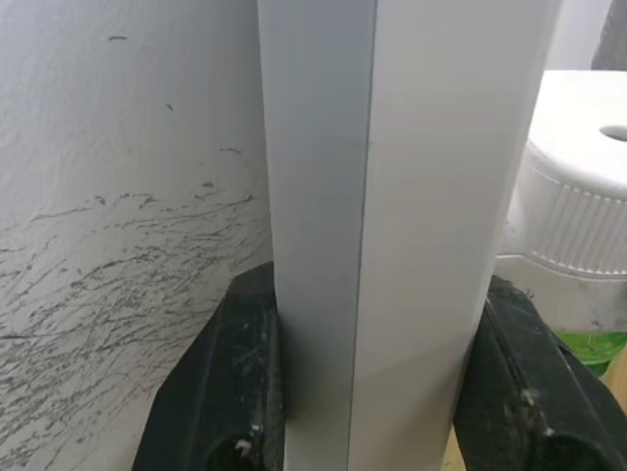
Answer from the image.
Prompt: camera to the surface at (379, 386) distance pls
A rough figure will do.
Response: ~7 cm

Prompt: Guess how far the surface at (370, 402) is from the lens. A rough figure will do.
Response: ~7 cm

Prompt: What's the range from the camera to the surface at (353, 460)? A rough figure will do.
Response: ~8 cm

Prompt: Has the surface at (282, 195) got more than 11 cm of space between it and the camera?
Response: no

